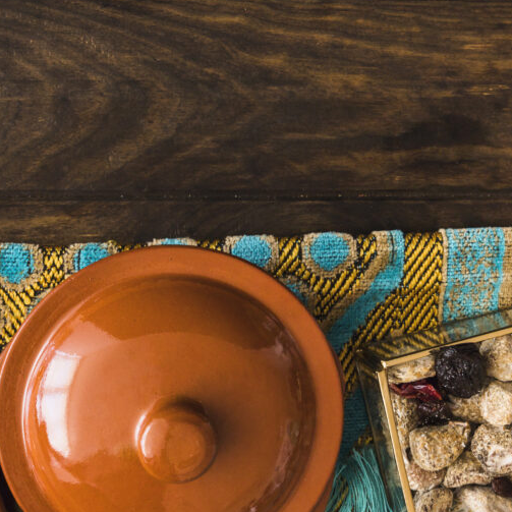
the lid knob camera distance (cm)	45.4
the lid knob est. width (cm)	3.9
